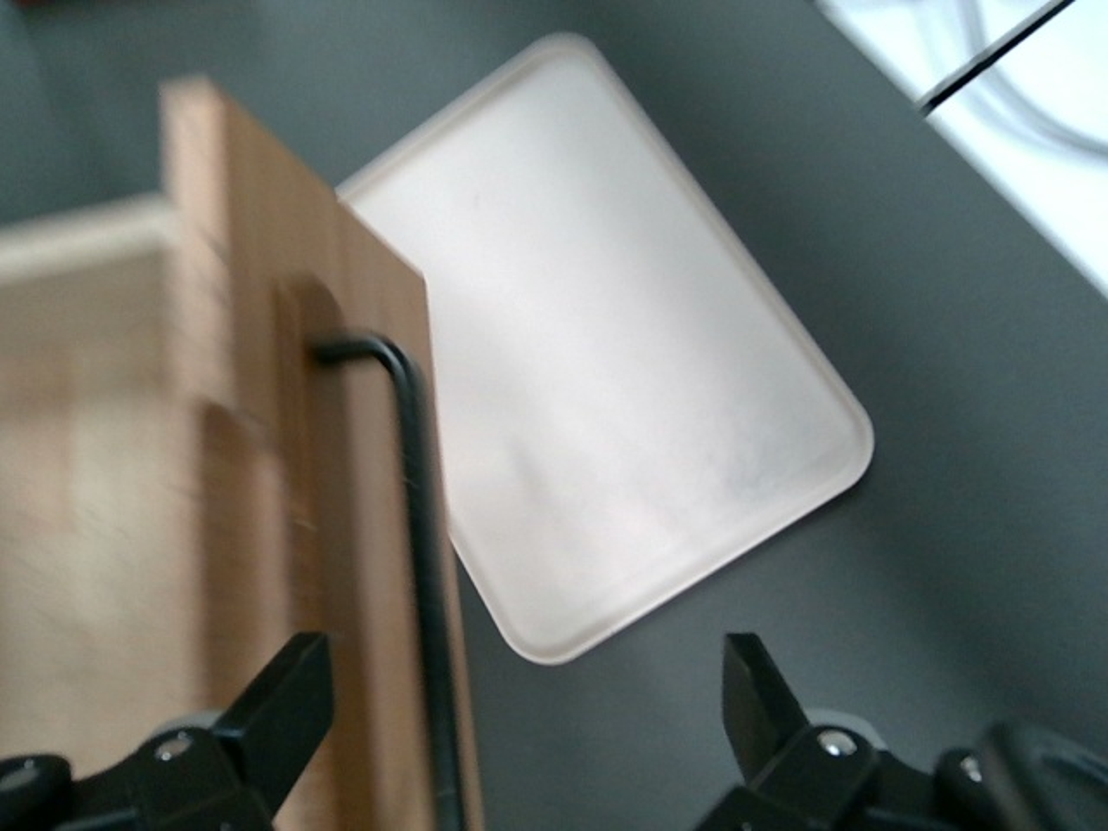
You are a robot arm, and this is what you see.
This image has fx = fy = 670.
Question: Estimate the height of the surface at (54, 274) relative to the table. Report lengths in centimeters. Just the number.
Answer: 25.7

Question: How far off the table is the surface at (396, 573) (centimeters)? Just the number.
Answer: 26.7

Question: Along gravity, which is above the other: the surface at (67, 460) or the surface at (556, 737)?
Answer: surface at (67, 460)

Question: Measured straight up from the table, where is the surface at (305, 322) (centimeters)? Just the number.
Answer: 27.8

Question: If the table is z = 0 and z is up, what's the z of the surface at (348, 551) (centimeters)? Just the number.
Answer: 27.4

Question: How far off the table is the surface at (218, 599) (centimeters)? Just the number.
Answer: 30.9

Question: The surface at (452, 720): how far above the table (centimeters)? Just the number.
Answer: 27.4

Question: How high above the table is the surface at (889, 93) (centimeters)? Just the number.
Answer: 0.0

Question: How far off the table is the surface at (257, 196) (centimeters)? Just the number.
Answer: 29.5

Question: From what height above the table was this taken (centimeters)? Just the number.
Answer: 45.4

